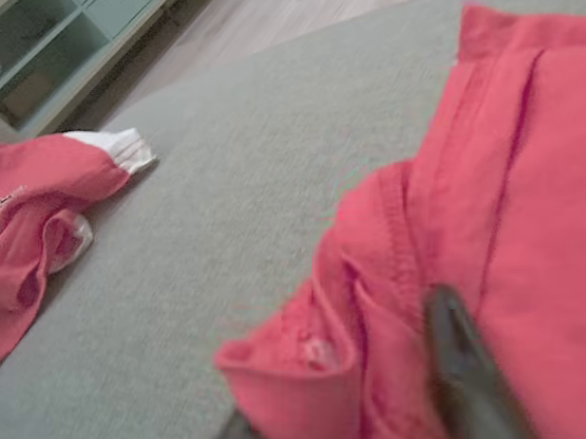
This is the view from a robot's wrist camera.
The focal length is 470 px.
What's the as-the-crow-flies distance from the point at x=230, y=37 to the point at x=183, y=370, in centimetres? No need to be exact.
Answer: Somewhere around 182cm.
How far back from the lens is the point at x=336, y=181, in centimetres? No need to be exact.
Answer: The camera is 20cm from the point at x=336, y=181.
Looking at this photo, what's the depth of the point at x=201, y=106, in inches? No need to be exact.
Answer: About 15in from the camera.
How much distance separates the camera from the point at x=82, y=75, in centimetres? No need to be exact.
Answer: I'd estimate 201cm.
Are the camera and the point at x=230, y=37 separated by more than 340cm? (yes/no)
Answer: No
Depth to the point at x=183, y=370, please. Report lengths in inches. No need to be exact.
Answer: Roughly 7in from the viewpoint.
